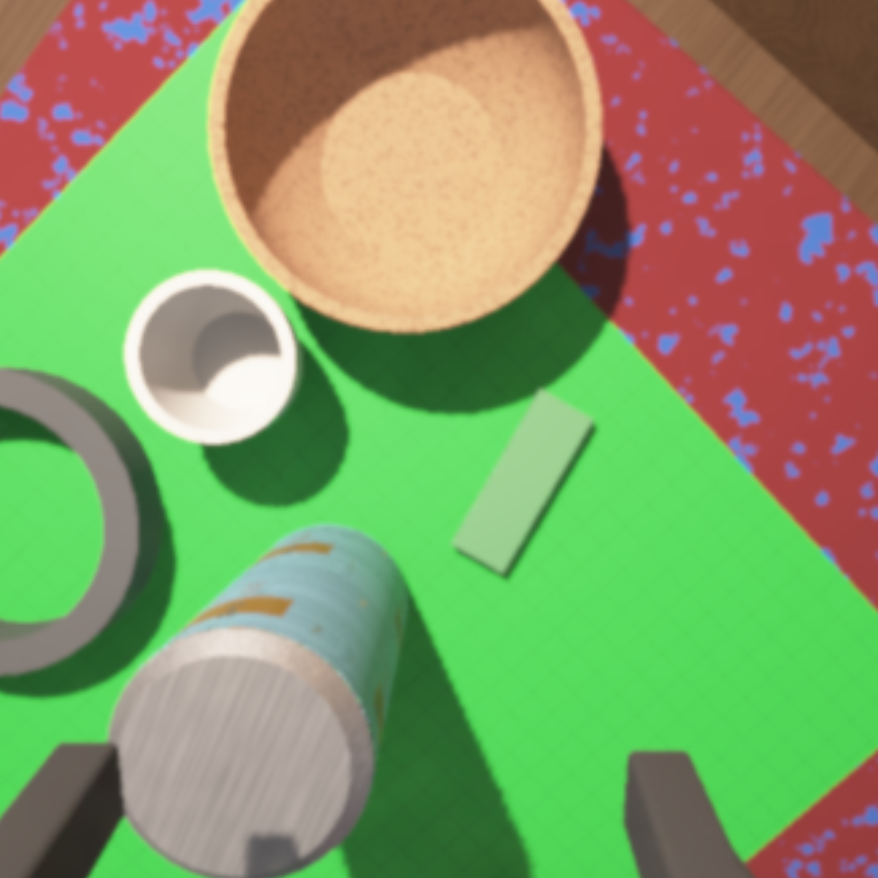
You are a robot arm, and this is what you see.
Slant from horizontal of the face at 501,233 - 43°
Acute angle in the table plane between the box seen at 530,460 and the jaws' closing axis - 61°
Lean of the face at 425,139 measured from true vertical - 90°
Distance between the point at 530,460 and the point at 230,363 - 102 millimeters
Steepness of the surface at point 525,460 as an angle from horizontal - 0°
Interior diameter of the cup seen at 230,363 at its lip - 41 millimeters
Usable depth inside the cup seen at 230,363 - 36 millimeters
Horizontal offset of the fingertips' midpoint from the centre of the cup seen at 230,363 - 85 millimeters
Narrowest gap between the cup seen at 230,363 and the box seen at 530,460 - 68 millimeters
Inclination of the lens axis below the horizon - 86°
